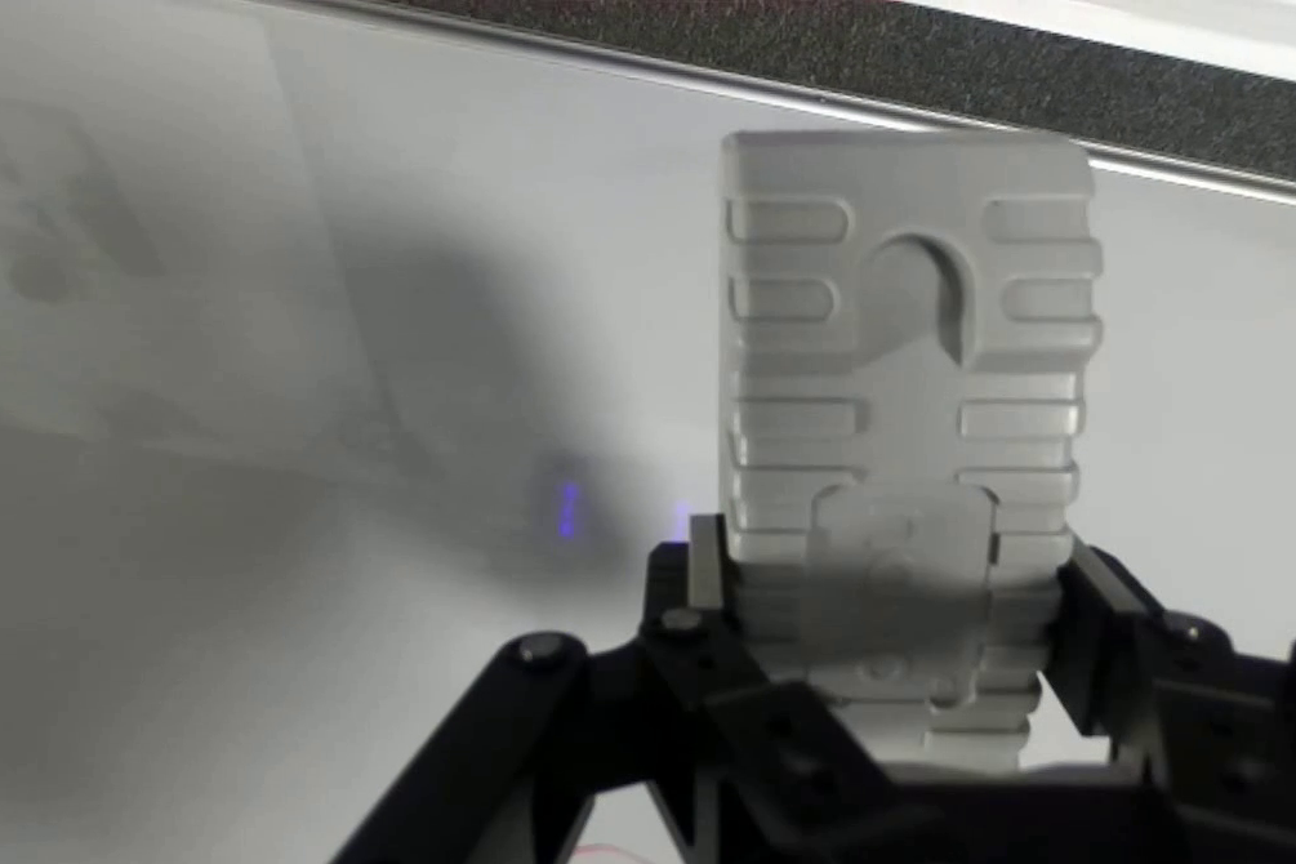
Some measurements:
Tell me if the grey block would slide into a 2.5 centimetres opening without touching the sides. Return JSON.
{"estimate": false}
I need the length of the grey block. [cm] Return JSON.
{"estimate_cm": 9.5}
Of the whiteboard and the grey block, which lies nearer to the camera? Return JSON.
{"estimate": "grey block"}
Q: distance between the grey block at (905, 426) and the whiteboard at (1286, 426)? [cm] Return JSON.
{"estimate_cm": 52.1}
